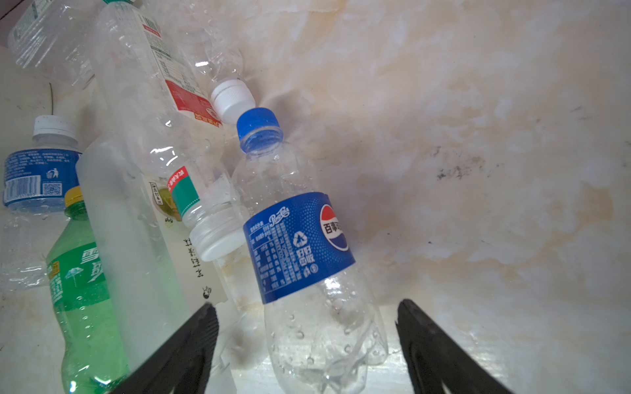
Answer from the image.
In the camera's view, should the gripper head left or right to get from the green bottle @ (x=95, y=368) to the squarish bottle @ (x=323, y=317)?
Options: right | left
right
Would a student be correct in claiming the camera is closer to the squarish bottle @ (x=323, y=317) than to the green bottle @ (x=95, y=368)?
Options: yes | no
yes
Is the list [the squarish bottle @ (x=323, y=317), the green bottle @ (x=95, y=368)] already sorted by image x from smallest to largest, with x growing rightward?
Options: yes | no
no
